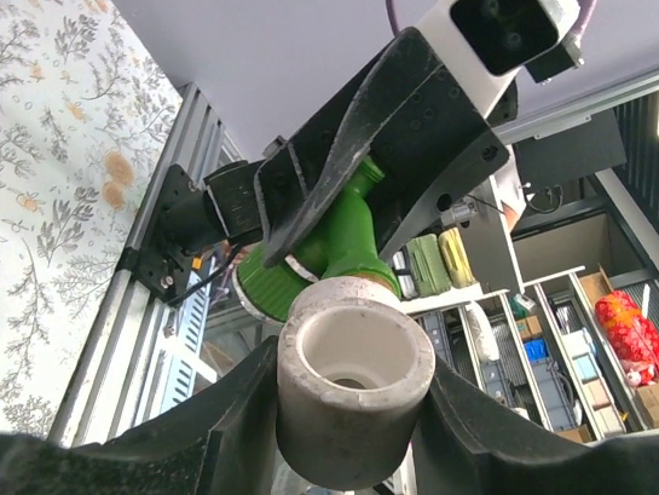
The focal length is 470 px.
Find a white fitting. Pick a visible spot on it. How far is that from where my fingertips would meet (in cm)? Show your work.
Where the fingertips would meet: at (343, 342), depth: about 14.9 cm
White fitting: at (354, 358), depth: about 11.3 cm
Ahead = object depth - fingertip depth = 11.3 - 14.9 = -3.6 cm
Right of the fingertips: about 0.4 cm
Down from the fingertips: about -0.1 cm
Total distance = sqrt(ahead^2 + right^2 + down^2) = sqrt((-3.6)^2 + 0.4^2 + (-0.1)^2) = 3.6 cm
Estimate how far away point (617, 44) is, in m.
0.758
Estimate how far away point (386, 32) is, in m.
0.722
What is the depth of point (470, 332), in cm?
438.3
